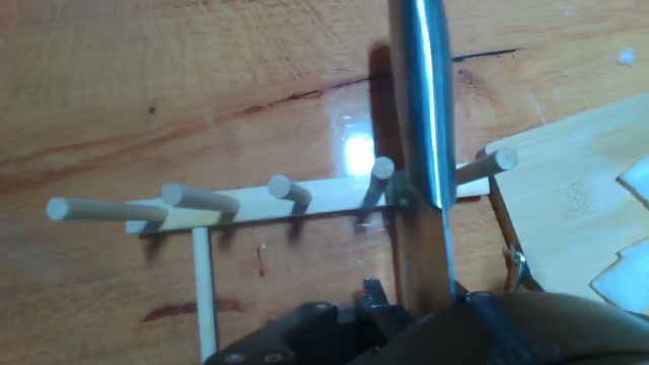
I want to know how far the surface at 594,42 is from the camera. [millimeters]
307 mm.
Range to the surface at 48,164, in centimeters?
32.1 cm.
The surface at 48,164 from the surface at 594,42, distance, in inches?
15.0 in.
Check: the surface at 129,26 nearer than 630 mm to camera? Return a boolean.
True
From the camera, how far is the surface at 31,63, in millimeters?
327 mm.
